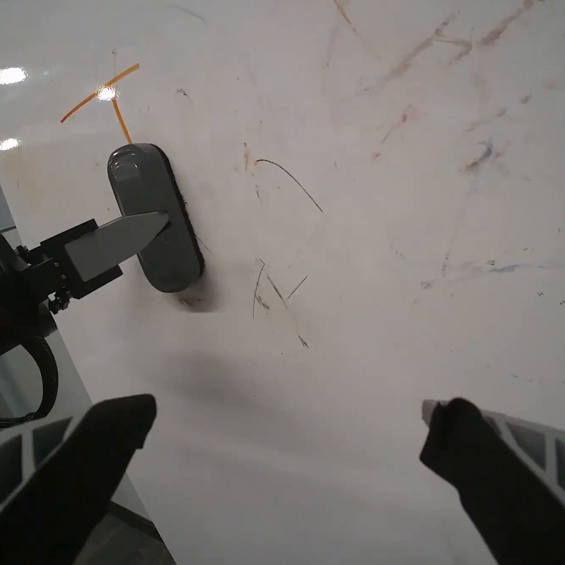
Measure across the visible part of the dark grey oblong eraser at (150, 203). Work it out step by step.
Actual span: about 12.3 cm
Opposite edges: (129, 144), (181, 290)
Span in the image = sqrt((181 - 129)^2 + (290 - 144)^2) = 155 px
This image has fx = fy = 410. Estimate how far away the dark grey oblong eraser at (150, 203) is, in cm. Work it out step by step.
Distance = focal length * actual span / span in the image = 410 * 12.3 / 155 = 32.5 cm
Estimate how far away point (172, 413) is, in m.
0.479
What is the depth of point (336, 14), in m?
0.219
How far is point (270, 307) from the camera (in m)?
0.333
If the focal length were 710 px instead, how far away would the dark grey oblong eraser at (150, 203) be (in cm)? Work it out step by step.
Distance = focal length * actual span / span in the image = 710 * 12.3 / 155 = 56.3 cm
